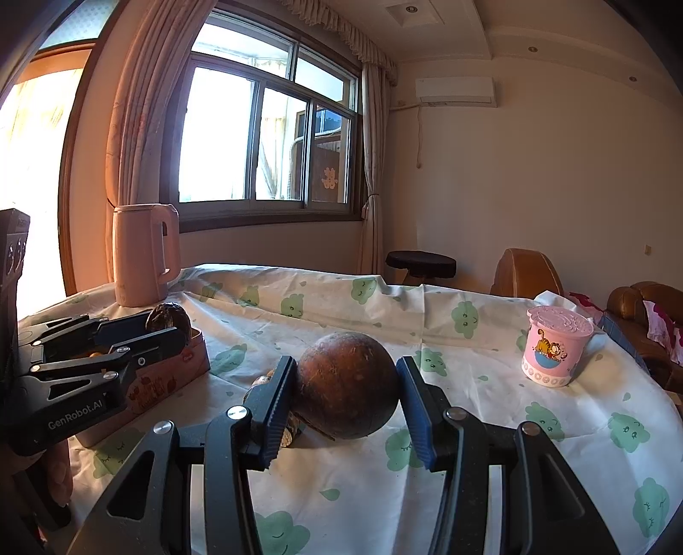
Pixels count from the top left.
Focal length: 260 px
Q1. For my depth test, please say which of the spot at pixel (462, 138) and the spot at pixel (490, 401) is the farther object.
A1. It's the spot at pixel (462, 138).

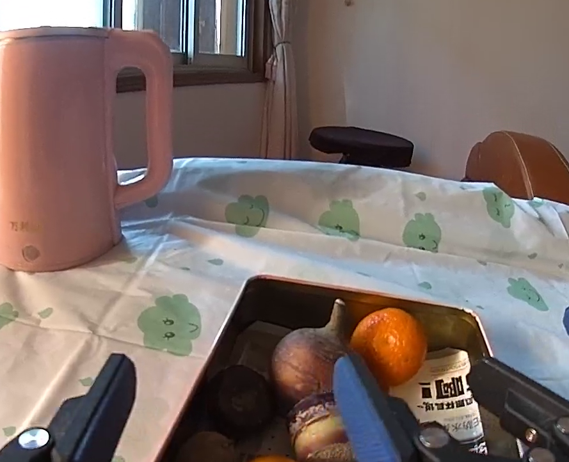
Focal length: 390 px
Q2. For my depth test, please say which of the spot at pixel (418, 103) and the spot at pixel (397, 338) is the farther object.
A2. It's the spot at pixel (418, 103).

